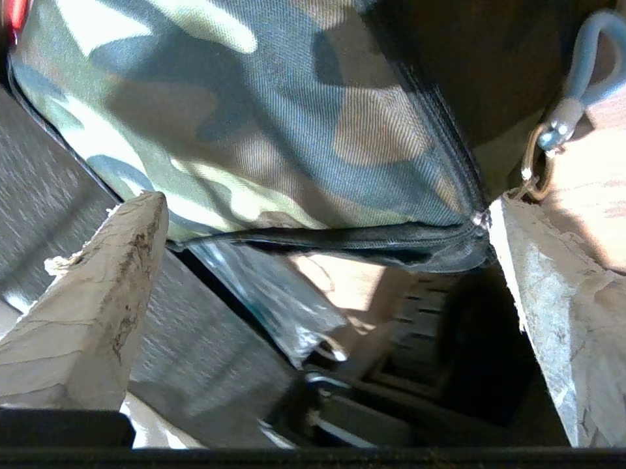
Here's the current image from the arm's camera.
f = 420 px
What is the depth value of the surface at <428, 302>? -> 41.4 cm.
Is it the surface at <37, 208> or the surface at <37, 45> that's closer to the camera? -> The surface at <37, 45>.
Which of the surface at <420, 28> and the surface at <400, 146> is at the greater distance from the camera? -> The surface at <400, 146>.
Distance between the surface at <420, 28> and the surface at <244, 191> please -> 13.7 cm.
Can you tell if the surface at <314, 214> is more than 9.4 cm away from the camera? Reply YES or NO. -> YES.
